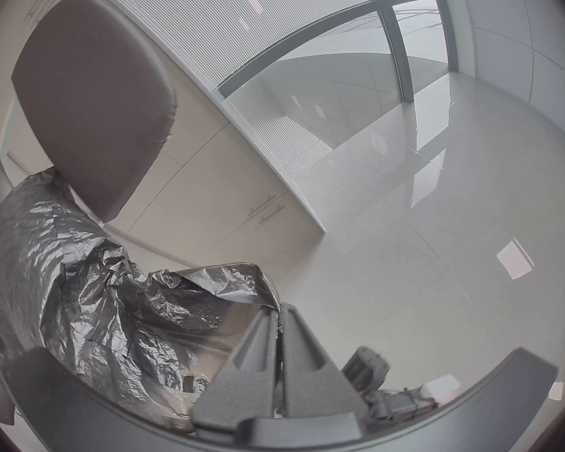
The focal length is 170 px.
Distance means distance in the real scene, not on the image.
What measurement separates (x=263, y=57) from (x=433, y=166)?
1130mm

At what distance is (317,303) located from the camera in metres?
0.876

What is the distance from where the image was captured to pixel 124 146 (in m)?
0.137

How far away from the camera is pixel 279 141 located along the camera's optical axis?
0.927 metres

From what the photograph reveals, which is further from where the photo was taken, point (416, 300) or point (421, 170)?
point (421, 170)

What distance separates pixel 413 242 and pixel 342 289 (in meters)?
0.433

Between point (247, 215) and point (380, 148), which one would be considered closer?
point (247, 215)

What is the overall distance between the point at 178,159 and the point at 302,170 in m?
1.003

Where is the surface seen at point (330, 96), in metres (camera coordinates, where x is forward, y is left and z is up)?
(0.970, -0.332, 0.862)

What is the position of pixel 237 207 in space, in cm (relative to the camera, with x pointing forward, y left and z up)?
(72.6, 19.4, 7.7)

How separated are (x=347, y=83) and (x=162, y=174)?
1243 mm

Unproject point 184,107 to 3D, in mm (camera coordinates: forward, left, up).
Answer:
(388, 277, 334)

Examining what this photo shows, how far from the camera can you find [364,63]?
32.95 inches

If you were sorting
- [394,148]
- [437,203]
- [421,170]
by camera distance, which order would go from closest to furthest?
[437,203]
[421,170]
[394,148]

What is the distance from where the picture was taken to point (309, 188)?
1.266 metres

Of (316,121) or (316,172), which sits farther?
(316,172)

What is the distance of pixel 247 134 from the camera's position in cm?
50.8

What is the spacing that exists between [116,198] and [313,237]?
3.265ft

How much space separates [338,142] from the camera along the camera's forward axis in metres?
1.270

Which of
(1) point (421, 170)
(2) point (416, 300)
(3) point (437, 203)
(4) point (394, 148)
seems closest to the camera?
(2) point (416, 300)

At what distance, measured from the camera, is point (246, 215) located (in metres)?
0.777

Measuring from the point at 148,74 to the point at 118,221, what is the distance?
73.9cm

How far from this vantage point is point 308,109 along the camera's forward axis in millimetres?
997
